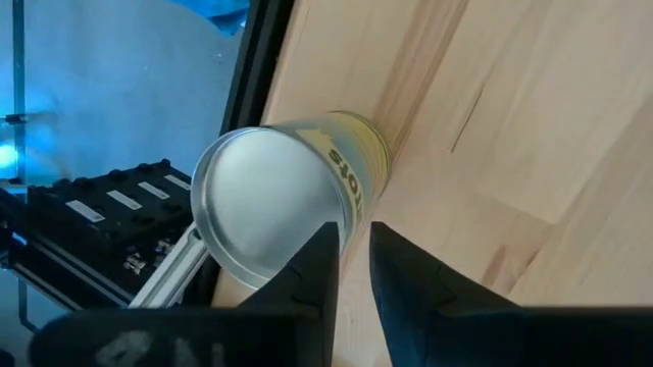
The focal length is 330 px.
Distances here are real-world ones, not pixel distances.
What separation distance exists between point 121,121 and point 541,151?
1.599 meters

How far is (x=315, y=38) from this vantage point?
0.656ft

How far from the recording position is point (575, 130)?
163 mm

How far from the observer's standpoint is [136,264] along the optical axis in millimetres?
334

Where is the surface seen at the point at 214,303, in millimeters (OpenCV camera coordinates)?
(-98, 108, 291)

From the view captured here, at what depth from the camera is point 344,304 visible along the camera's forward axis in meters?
0.240

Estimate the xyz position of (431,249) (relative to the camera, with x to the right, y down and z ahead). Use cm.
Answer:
(6.6, 4.2, 20.6)

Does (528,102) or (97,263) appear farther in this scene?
(97,263)

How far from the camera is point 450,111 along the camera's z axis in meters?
0.182

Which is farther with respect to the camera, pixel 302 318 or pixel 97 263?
pixel 97 263

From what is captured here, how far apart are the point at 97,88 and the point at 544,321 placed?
1.753 meters

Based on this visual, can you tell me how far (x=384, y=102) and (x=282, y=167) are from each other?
100mm

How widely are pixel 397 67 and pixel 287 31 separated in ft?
0.243

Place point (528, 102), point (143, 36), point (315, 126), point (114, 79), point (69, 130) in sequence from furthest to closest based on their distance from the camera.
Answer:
point (69, 130) > point (114, 79) > point (143, 36) > point (528, 102) > point (315, 126)

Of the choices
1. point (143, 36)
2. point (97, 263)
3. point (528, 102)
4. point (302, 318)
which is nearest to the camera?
point (302, 318)

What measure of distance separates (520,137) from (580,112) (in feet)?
0.091

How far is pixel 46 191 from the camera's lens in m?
0.349

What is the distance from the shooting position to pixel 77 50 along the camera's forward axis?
139.4cm

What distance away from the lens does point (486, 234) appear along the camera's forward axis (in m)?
0.192

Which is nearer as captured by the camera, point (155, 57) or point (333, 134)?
point (333, 134)

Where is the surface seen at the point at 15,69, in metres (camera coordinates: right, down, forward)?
(-1.488, -0.538, 1.567)

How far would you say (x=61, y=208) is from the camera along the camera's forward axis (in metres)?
0.339
